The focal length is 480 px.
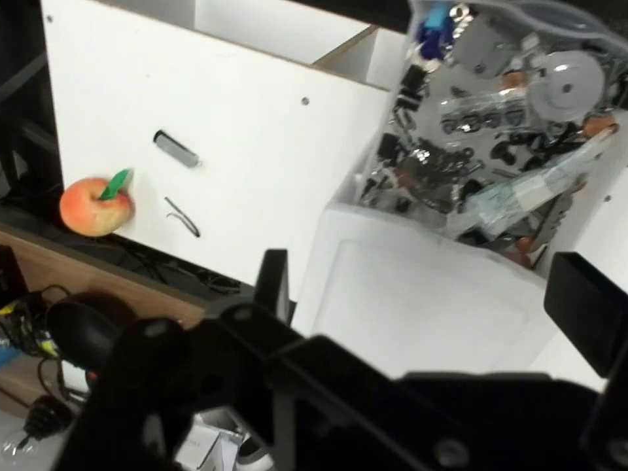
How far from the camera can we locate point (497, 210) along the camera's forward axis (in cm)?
34.8

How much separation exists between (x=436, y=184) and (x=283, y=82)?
0.687 ft

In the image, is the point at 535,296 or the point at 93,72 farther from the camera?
the point at 93,72

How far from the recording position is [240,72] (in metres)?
0.502

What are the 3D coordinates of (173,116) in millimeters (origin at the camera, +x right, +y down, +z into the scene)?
(-161, -137, 558)

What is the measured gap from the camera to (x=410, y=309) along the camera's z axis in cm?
36.9

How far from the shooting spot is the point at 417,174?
372mm

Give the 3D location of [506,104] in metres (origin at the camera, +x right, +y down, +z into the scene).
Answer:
(0.135, -0.091, 0.332)

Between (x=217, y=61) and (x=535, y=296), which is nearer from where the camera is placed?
(x=535, y=296)

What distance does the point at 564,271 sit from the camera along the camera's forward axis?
148 millimetres

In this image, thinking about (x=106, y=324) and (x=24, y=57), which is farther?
(x=24, y=57)

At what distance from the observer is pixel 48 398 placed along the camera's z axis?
37.96 inches

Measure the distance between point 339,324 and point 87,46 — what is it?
0.432m

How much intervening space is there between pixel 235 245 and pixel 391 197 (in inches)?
11.28

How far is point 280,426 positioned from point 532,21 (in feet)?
0.941

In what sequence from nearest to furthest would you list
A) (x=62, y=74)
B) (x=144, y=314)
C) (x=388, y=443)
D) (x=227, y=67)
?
(x=388, y=443) → (x=227, y=67) → (x=62, y=74) → (x=144, y=314)

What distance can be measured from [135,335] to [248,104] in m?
0.444

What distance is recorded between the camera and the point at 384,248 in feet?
1.154

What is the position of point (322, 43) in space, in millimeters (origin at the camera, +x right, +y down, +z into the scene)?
(14, -304, 762)

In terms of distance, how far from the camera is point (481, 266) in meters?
0.330

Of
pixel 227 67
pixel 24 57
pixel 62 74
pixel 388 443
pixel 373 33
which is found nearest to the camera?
pixel 388 443

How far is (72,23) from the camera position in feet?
1.801

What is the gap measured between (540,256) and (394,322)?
0.130m
